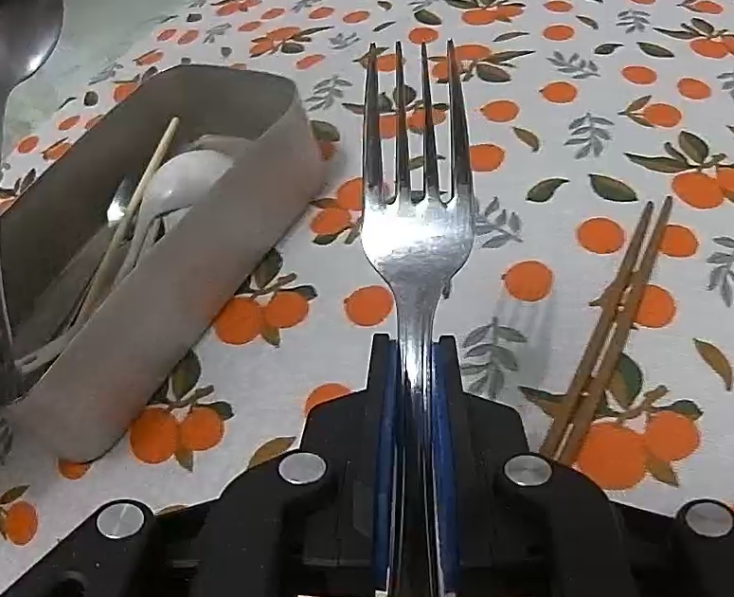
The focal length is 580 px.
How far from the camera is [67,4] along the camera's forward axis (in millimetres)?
691

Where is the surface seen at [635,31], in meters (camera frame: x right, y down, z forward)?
(0.179, -0.175, 0.331)

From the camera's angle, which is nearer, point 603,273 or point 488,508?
point 488,508

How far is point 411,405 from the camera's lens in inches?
4.32

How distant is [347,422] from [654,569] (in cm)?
5.3

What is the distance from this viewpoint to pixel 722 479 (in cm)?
16.8

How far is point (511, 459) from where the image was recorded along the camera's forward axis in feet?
0.28

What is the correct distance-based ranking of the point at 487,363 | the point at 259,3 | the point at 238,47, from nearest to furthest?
the point at 487,363
the point at 238,47
the point at 259,3

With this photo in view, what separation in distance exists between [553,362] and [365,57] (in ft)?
0.84

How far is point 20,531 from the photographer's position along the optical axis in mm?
215

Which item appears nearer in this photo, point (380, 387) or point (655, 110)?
point (380, 387)

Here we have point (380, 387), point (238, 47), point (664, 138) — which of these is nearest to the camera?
point (380, 387)

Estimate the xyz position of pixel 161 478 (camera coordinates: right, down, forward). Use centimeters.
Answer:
(-8.4, 7.5, 22.1)

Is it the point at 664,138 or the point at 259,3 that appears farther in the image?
the point at 259,3

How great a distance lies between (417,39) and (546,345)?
0.835 feet

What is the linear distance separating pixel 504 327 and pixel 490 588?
16.3 centimetres

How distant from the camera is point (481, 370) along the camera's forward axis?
0.22 metres

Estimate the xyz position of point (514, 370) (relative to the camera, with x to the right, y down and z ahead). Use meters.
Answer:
(0.055, 0.028, 0.215)

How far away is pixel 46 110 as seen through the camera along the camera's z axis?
46.9 cm

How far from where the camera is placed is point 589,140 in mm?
279

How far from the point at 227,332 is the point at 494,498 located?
0.642 ft

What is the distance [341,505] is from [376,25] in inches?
15.56

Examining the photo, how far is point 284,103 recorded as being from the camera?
0.29m
